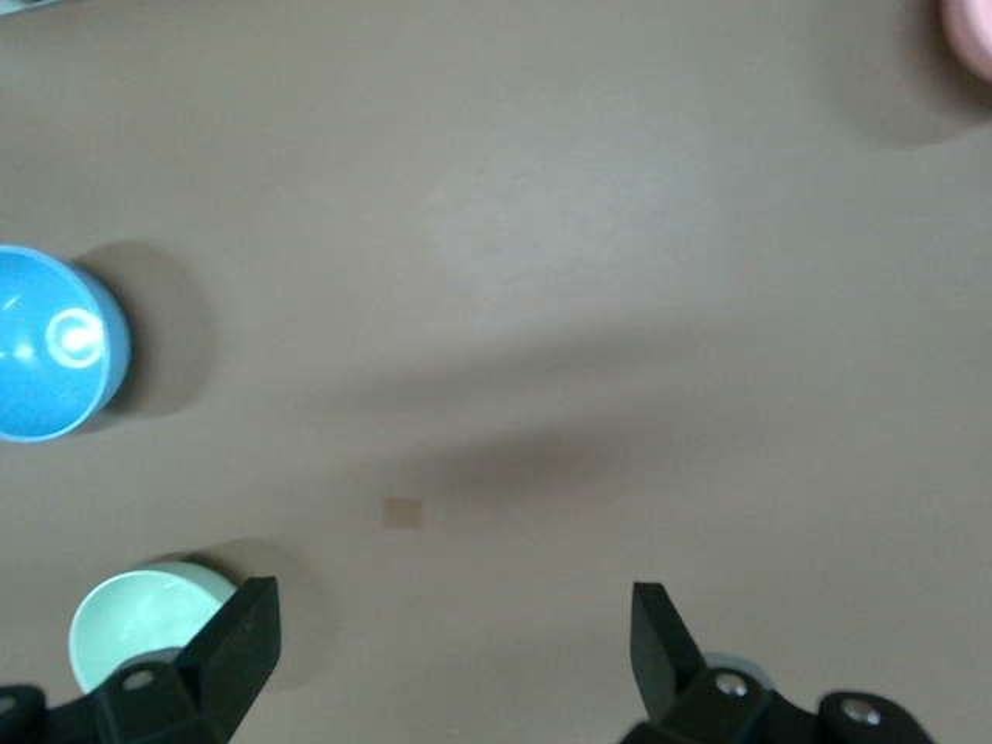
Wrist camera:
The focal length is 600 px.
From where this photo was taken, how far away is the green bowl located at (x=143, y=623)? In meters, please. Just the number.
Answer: 0.487
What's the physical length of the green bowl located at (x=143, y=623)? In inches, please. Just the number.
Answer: 5.2
